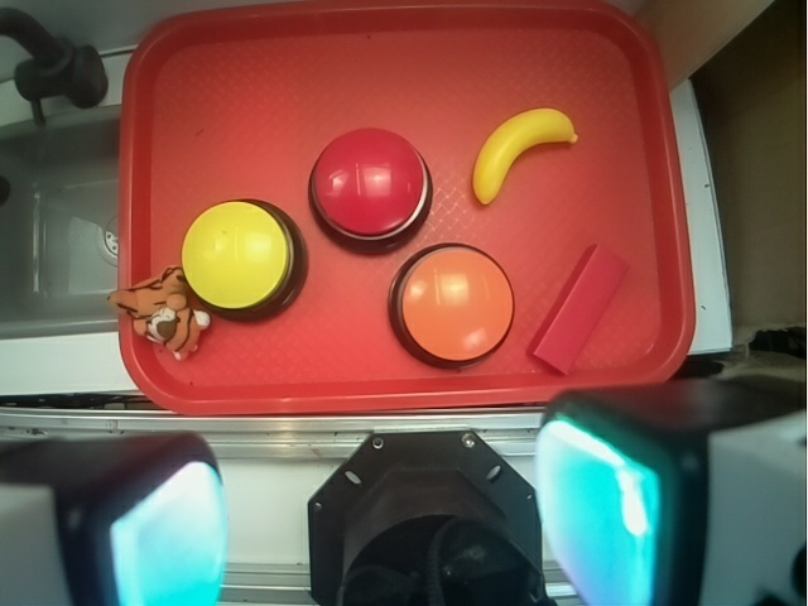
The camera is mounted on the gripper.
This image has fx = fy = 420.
Slicing the image top to bottom at a point between the orange button near (x=453, y=301) and the red block near (x=578, y=308), would the orange button near (x=453, y=301) be in the right or left half?
Left.
If the red block near (x=578, y=308) were pushed straight toward the plush tiger, which way would it move from the camera's view, left or right?
Left.
Which way should the wrist shift in the image, right or left, to go from hovering above the plush tiger to hovering above the orange button near (x=453, y=301)?
Right.
If the image is split into two equal columns numbered 0 and 1 from the left, which holds the yellow button near (x=236, y=255), column 0 or column 1?
Column 0.
Which side should I shove the yellow button near (x=236, y=255) from, right or left, so it slides out of the frame across the closer side edge?
Right.
Which side of the image, left or right, is nearer to the red tray near (x=253, y=75)?
Left.
